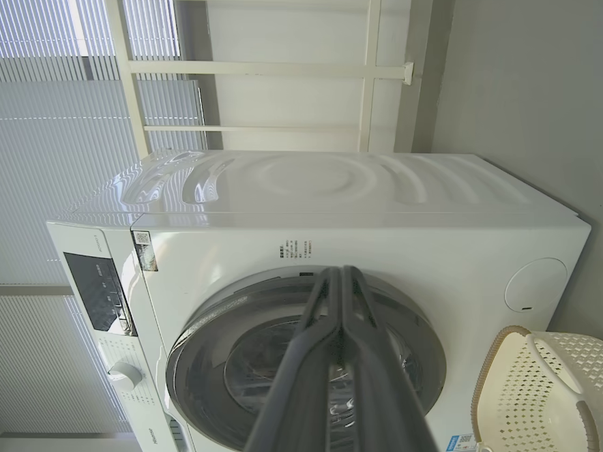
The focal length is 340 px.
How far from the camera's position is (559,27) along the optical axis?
542mm

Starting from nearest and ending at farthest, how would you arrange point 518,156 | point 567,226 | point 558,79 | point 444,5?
point 567,226, point 558,79, point 518,156, point 444,5

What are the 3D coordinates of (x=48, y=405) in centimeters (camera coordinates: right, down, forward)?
(-134.8, 95.7, 184.4)

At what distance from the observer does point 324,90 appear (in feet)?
3.666

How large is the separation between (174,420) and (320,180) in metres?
0.553

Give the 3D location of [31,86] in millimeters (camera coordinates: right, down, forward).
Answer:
(-898, -464, 1146)

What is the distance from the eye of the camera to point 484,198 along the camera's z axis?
53.0 cm

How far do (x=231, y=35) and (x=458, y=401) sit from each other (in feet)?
3.856

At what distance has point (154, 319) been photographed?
1.793 ft

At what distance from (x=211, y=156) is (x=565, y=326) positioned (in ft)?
2.466

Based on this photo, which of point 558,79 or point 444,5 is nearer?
point 558,79

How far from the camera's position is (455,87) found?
38.30 inches

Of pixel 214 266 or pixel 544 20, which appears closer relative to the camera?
pixel 214 266

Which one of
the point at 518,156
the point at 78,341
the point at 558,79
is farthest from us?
the point at 78,341

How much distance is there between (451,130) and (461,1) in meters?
0.376

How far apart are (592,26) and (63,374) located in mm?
2342

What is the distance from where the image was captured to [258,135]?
46.66 inches

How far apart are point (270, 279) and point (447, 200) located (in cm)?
30.5

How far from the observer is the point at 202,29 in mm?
1056

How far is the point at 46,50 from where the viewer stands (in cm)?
110.1

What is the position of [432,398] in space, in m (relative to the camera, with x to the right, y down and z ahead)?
(0.232, 0.305, 0.573)

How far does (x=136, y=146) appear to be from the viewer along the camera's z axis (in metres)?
1.221

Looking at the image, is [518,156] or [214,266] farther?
[518,156]
